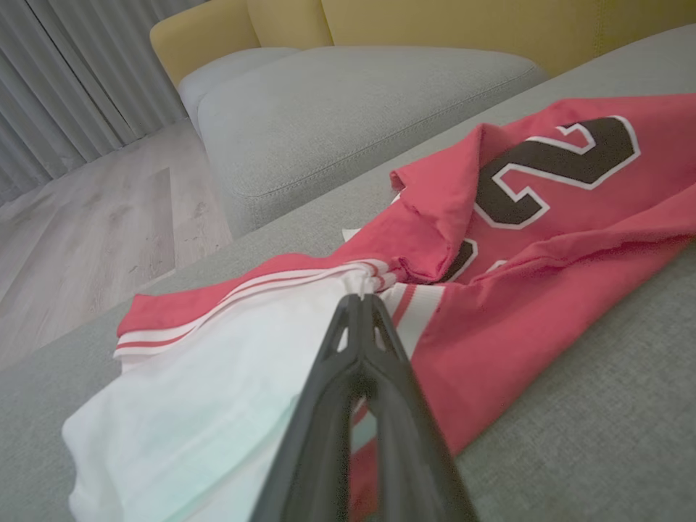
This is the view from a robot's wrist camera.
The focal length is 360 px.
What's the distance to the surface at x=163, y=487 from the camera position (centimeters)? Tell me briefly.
The distance between the lens and the surface at x=163, y=487 is 11.1 cm.
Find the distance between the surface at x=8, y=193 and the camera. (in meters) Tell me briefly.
Relative to the camera, the surface at x=8, y=193 sits at a depth of 2.854 m.
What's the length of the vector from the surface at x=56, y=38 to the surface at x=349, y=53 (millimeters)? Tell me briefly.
The Euclidean distance from the surface at x=56, y=38 to the surface at x=349, y=53 measures 2873 mm.
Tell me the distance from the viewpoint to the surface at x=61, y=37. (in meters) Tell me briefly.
The surface at x=61, y=37 has a depth from the camera of 2.594 m.
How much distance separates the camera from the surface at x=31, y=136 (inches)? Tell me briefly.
The surface at x=31, y=136 is at a depth of 109.2 in.
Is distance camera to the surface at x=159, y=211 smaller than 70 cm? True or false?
false
